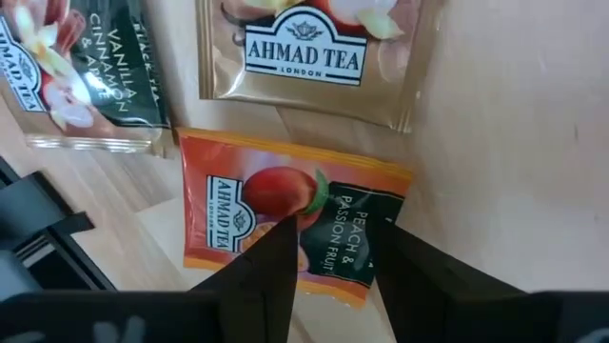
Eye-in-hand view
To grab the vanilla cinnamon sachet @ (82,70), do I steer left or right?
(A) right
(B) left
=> (B)
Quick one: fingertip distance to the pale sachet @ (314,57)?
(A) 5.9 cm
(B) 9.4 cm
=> (A)
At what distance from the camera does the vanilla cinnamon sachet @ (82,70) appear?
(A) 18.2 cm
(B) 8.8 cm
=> (B)
